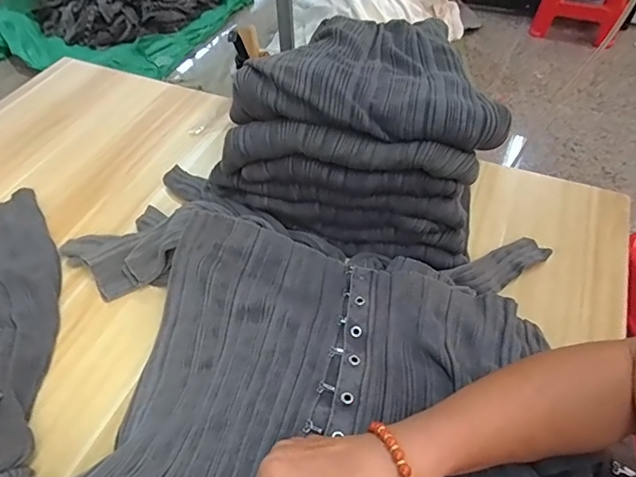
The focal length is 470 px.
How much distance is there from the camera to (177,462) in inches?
15.32

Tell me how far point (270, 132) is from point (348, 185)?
100 mm

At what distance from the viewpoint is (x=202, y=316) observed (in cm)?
47.9

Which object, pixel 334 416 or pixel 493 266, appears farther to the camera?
pixel 493 266

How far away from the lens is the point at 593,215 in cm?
63.1

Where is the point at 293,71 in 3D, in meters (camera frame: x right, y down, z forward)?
(-0.025, -0.170, 0.474)

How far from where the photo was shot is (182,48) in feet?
7.218

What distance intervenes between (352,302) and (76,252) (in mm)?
342

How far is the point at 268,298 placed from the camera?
18.77 inches

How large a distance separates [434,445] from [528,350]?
0.210 meters

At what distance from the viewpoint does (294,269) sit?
52.4cm

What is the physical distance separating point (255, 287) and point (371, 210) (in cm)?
15.3

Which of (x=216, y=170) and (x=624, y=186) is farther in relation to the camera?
(x=624, y=186)

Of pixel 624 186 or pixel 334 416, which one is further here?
pixel 624 186

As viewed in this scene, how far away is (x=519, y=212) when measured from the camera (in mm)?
627

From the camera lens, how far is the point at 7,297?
532mm

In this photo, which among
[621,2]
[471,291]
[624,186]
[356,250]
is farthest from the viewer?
[621,2]

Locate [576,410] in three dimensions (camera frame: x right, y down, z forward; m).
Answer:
(0.177, 0.118, 0.331)

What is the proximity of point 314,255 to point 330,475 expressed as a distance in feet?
0.897

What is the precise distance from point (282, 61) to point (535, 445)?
1.350ft

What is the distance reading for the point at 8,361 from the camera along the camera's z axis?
1.539 feet

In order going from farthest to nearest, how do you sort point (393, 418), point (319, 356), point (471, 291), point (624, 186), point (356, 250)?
point (624, 186) > point (356, 250) > point (471, 291) > point (319, 356) > point (393, 418)

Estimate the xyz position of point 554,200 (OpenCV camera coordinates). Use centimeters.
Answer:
(31.6, -5.1, 64.0)
